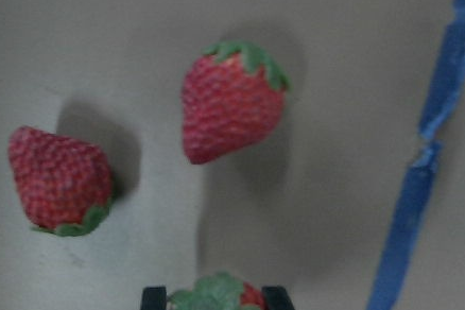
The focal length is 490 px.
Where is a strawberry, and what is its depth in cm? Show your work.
Position in the image: (63, 175)
Opposite edges: (14, 173), (111, 197)
Apparent span = √((111 - 14)² + (197 - 173)²) = 100 px
Actual span ≈ 3.1 cm
Distance = focal length · actual span / apparent span = 490 · 3.1 / 100 = 15.2 cm
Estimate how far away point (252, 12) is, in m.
0.16
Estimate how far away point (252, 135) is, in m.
0.14
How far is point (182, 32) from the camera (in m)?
0.16
